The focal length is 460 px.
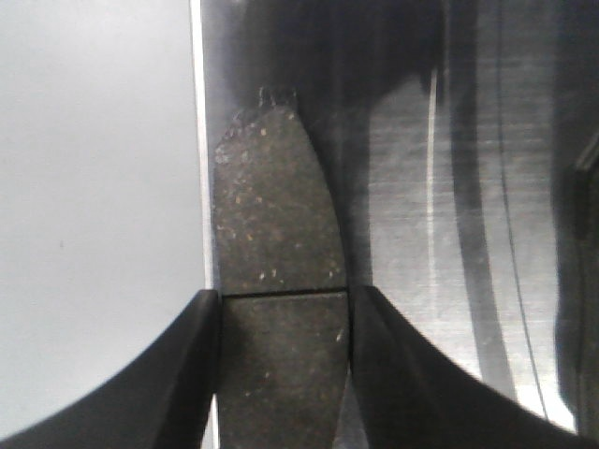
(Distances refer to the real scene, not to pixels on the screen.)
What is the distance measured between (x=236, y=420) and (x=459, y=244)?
7.8 centimetres

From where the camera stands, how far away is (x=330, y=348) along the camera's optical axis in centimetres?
11.9

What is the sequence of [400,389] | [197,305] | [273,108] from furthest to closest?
[273,108] → [197,305] → [400,389]

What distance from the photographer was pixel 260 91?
128 millimetres

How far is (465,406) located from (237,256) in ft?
0.224

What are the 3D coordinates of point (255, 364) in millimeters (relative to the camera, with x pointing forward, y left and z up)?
(121, 9, -42)

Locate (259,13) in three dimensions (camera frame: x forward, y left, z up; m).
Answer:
(0.126, 0.008, 0.052)

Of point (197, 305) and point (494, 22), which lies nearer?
point (197, 305)

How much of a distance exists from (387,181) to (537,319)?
0.060 meters

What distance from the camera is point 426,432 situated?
6.6cm

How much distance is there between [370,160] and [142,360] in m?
0.080

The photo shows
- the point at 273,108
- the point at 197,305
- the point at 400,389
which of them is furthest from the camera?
the point at 273,108

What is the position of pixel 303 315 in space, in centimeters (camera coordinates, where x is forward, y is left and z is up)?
(12.0, -0.4, -2.9)

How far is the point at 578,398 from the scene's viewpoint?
137mm

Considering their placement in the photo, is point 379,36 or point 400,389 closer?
point 400,389

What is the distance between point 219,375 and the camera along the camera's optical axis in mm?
120

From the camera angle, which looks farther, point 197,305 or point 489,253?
point 489,253

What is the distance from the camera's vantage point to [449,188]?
0.432ft

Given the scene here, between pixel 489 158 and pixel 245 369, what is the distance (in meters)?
0.088

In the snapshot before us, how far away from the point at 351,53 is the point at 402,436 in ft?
0.309

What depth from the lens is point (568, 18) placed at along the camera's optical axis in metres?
0.126

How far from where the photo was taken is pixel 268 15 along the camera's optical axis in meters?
0.126

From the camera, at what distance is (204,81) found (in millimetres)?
131
